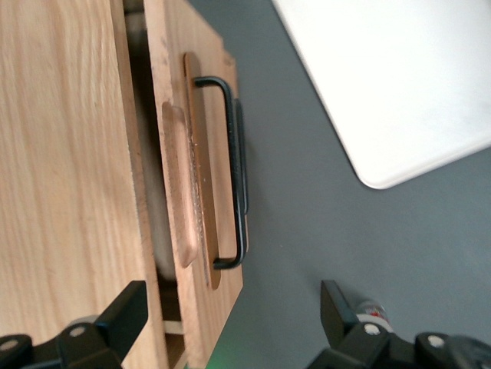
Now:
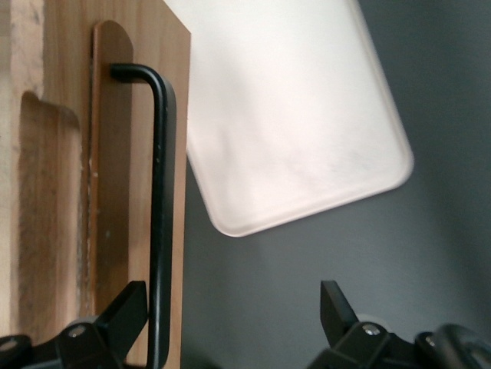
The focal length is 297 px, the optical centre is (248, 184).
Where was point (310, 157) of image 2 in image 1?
[444, 114]
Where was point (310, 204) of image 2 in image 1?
[445, 153]
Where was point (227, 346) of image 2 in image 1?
[376, 280]
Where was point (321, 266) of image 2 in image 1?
[457, 204]
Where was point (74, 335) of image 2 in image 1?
on the gripper
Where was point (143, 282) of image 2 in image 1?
on the gripper
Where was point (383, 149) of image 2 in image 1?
out of view
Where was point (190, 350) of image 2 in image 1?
[343, 287]
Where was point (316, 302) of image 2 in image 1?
[454, 234]
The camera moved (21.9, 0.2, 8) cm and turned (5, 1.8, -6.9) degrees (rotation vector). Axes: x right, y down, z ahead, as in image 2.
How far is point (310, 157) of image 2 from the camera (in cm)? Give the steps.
Match in image 1: (444, 114)
Lens distortion: small
Without the rotation = (444, 114) rotated by (-5, -1.8, 6.9) degrees = (434, 164)
Disparity in x = 434 − 310 = 124 px
Pixels from centre = 434 − 248 = 186 px
Depth = (focal length × move right − pixels from centre × move ahead) ÷ disparity = (297 × 21.9 − 186 × 8) ÷ 124 = (6504.3 − 1488) ÷ 124 = 5016.3 ÷ 124 = 40.5 cm
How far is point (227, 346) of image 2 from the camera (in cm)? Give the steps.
Match in image 1: (376, 280)
Lens distortion: small
Without the rotation = (376, 280) rotated by (-5, -1.8, 6.9) degrees = (355, 323)
Disparity in x = 355 − 227 = 128 px
Pixels from centre = 355 − 248 = 107 px
Depth = (focal length × move right − pixels from centre × move ahead) ÷ disparity = (297 × 21.9 − 107 × 8) ÷ 128 = (6504.3 − 856) ÷ 128 = 5648.3 ÷ 128 = 44.1 cm
